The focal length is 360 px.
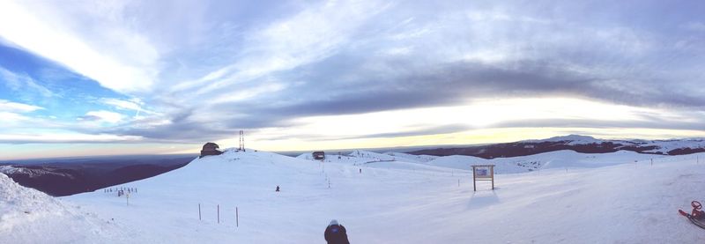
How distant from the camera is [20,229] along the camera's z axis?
1016 centimetres

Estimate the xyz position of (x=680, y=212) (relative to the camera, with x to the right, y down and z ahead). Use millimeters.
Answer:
(8372, 2315, 9297)

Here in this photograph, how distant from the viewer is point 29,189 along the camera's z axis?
42.7 feet

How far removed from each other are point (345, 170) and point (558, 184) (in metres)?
38.5

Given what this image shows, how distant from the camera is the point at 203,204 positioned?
87.6 ft

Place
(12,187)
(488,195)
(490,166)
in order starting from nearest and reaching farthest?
1. (12,187)
2. (488,195)
3. (490,166)

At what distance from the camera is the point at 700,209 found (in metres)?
9.42

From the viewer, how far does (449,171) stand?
67000 millimetres

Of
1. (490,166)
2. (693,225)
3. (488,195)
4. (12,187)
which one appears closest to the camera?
(693,225)

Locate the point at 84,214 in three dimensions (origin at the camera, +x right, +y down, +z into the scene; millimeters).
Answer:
(-9673, 3336, 13141)

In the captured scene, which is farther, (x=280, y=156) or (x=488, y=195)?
(x=280, y=156)

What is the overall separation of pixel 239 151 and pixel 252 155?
6809mm

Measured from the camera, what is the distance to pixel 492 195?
22516 mm

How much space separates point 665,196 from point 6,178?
21412 mm

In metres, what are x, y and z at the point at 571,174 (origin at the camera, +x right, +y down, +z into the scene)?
(19.22, 4.64, 31.98)

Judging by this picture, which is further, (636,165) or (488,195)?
(636,165)

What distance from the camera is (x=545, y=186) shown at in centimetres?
2228

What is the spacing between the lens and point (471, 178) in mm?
43844

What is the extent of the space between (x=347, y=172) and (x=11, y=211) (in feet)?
155

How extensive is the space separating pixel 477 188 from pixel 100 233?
24.9 metres

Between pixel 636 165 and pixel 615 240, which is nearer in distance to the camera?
pixel 615 240

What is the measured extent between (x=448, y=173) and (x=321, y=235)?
155ft

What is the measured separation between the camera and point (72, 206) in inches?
538
